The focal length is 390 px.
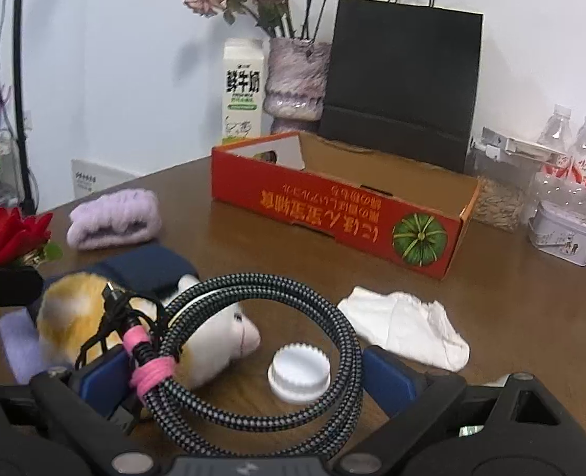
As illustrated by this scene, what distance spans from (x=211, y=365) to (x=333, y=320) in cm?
8.8

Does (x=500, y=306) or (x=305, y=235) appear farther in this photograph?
(x=305, y=235)

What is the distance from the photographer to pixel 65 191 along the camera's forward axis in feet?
4.262

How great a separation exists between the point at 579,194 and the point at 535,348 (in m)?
0.386

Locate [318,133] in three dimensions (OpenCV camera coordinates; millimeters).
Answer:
(49, -189, 687)

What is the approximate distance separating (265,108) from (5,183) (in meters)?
1.525

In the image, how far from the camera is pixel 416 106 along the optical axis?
0.568m

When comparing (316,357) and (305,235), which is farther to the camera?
(305,235)

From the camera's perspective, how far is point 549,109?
55.1cm

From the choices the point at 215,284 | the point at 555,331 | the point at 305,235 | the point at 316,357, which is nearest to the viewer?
the point at 215,284

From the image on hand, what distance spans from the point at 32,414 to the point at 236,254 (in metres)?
0.326

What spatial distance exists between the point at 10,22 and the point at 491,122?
181.4cm

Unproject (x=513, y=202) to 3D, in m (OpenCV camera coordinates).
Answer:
(0.351, -0.060, 0.542)

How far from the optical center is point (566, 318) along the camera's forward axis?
1.149 ft

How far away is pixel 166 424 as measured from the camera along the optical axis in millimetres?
102

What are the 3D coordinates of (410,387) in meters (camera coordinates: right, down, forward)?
(0.035, 0.042, 0.102)

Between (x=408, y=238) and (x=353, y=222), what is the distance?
0.210 ft

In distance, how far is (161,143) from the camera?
99.4 cm

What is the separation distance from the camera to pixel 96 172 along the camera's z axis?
115.7 cm

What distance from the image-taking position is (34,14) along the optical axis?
3.515ft

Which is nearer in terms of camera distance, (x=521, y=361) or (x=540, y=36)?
(x=521, y=361)

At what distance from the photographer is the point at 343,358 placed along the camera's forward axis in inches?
5.30

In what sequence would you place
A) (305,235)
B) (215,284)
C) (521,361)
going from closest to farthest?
(215,284) < (521,361) < (305,235)
